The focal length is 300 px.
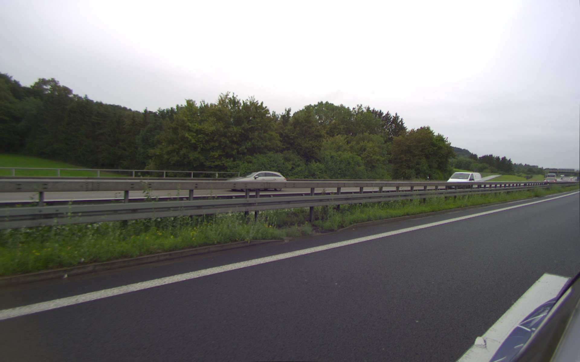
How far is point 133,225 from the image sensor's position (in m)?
6.84

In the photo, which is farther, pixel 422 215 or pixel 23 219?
pixel 422 215

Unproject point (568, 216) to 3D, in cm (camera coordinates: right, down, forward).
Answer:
(1140, 151, 1211)

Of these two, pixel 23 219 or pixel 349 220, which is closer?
pixel 23 219

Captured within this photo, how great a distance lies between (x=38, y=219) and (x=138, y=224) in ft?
6.31

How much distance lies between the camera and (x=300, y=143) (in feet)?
113

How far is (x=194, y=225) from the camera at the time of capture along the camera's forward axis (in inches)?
263

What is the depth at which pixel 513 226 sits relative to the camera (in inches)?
376

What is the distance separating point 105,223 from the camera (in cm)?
537

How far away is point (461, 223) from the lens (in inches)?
391

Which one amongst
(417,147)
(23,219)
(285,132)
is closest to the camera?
(23,219)

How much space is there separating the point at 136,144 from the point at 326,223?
82647 mm

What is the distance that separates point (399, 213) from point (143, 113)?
3235 inches

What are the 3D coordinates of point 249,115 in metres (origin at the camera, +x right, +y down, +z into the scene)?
(-3.65, -5.89, 29.63)

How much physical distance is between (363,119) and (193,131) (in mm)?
48415

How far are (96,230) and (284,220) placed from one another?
496 cm

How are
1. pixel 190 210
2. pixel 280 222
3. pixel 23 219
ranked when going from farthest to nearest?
pixel 280 222, pixel 190 210, pixel 23 219

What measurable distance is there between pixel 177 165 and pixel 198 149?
2.75 metres

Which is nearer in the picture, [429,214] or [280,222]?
[280,222]

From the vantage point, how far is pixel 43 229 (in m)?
4.95

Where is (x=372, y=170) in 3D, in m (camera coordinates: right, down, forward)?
(12.05, -0.92, 41.64)

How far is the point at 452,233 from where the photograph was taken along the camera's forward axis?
8.12 meters

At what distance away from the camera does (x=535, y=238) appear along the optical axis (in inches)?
305
